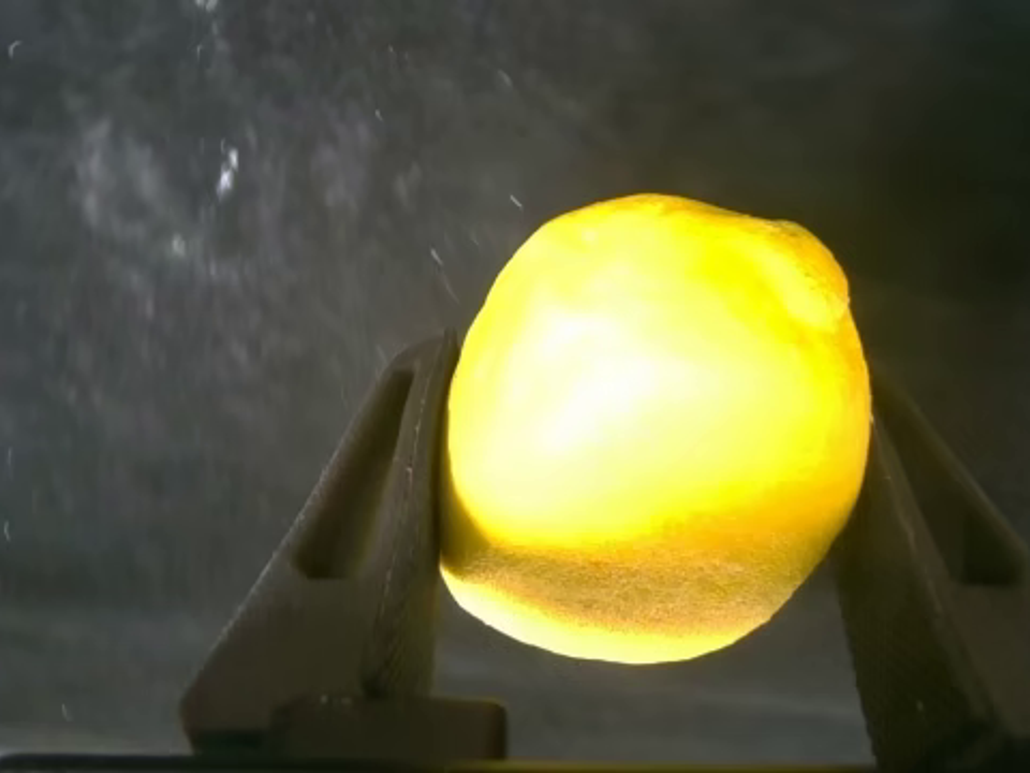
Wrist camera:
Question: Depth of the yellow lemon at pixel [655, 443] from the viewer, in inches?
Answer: around 3.4 in

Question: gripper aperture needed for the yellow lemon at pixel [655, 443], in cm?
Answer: around 6.0 cm

